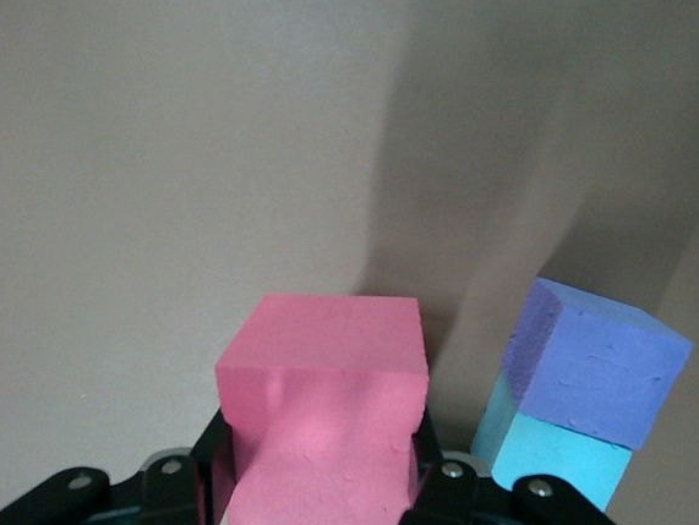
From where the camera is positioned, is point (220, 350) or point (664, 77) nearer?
point (664, 77)

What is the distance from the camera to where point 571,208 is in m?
0.261

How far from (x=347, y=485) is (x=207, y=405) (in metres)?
0.195

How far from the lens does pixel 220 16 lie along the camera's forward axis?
0.252 meters

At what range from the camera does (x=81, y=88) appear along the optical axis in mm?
268

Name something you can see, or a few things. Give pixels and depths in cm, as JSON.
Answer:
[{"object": "small matte rose-red cube", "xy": [326, 436], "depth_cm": 13.8}]

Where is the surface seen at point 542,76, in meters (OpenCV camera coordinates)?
(0.101, -0.098, 0.246)

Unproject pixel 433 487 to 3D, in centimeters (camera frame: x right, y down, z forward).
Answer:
(1.9, 5.2, 10.8)

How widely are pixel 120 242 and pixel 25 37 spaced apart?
0.405 ft

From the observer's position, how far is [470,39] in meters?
0.245

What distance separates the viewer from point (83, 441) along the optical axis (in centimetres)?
32.8

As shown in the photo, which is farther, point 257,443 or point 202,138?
point 202,138

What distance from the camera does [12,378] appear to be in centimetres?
32.1

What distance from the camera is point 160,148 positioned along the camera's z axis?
10.74 inches

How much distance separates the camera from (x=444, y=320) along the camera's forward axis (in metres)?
0.283

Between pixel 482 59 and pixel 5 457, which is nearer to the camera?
pixel 482 59

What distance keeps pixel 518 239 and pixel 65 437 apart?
0.329 metres

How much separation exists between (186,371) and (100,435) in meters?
0.084
